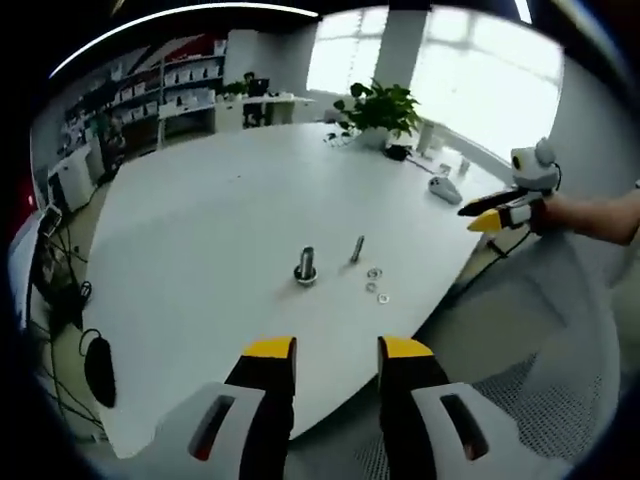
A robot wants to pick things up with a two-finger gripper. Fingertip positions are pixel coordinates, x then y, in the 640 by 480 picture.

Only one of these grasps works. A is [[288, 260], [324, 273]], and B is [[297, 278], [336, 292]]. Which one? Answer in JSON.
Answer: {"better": "A", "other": "misses"}

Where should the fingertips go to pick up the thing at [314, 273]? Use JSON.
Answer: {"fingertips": [[288, 264], [323, 267]]}

